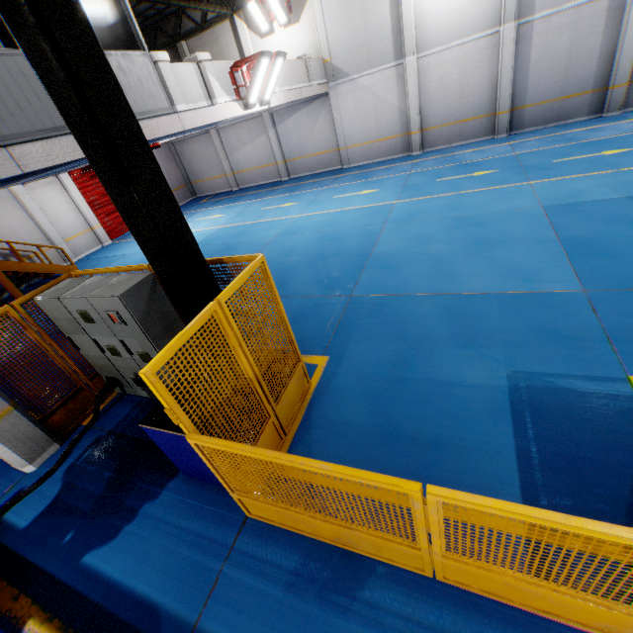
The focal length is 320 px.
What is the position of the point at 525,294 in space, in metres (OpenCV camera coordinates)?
(3.62, -0.39, 5.48)

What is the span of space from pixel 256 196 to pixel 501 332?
648 inches

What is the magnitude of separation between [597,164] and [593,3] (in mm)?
7977

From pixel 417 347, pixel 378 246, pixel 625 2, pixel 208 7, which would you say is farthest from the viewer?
pixel 208 7

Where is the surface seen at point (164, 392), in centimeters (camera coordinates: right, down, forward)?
(-123, 61, 256)

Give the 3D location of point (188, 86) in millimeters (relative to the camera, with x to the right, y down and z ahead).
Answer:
(-3354, -6023, 8289)

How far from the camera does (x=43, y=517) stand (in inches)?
167

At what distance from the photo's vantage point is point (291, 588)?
9.66 feet

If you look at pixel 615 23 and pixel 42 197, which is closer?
pixel 615 23

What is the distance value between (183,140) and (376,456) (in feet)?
79.0

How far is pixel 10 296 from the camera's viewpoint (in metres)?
14.0

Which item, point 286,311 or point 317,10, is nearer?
point 286,311

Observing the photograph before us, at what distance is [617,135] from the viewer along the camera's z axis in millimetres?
11109

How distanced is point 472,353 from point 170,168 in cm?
2354

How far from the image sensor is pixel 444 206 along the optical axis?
9742mm

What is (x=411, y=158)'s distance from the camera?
16.1 metres

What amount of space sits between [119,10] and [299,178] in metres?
11.0

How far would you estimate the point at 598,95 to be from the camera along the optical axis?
1328 centimetres

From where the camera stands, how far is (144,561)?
3469 mm

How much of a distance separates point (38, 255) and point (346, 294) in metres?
15.8

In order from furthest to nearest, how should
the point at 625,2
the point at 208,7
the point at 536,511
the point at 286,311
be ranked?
the point at 208,7, the point at 625,2, the point at 286,311, the point at 536,511

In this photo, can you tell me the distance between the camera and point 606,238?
20.4 ft

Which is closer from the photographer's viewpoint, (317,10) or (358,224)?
(358,224)
